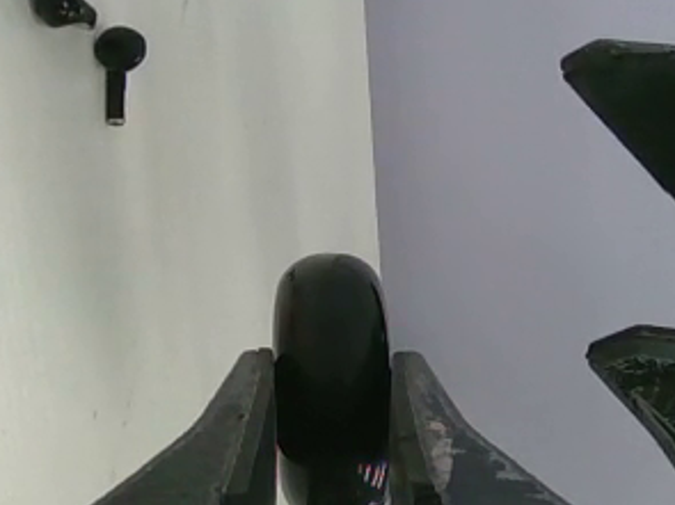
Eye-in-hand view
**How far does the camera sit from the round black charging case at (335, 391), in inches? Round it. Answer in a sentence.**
From where the picture was taken, the round black charging case at (335, 391) is about 6in away.

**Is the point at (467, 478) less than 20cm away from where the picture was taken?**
Yes

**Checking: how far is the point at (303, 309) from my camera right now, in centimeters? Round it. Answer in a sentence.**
The estimated depth of the point at (303, 309) from the camera is 15cm.

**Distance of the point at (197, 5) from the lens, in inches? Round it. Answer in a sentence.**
Looking through the camera, the point at (197, 5) is about 15in away.

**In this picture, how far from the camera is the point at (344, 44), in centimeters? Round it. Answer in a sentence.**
Relative to the camera, the point at (344, 44) sits at a depth of 65cm.

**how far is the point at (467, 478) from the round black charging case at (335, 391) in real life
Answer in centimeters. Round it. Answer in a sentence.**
In the real scene, the round black charging case at (335, 391) and the point at (467, 478) are separated by 5cm, point to point.

